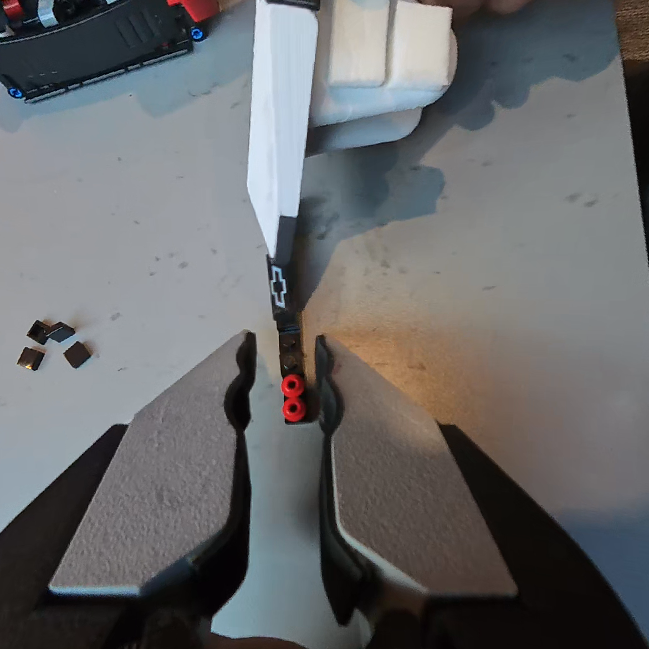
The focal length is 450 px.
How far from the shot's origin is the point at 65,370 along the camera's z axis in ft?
0.554

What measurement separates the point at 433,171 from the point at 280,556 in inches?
5.89

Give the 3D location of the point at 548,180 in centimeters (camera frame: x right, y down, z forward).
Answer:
(7.8, -4.9, 17.5)

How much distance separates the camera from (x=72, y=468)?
77 mm

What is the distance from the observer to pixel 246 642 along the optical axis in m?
0.125

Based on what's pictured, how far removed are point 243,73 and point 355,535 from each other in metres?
0.211

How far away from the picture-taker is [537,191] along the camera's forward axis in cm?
17.4

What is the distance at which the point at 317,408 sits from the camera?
0.496 feet

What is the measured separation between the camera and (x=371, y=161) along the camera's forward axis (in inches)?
7.40

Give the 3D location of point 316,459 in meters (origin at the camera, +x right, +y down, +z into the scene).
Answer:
(-0.004, 0.046, 0.145)

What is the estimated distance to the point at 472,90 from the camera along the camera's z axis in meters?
0.194

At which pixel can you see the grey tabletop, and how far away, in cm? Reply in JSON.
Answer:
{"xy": [101, 205], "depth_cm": 19.8}

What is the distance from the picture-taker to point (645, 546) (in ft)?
0.412

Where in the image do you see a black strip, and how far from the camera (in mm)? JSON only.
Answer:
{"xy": [288, 343], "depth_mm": 153}

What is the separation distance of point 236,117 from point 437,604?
0.202 meters
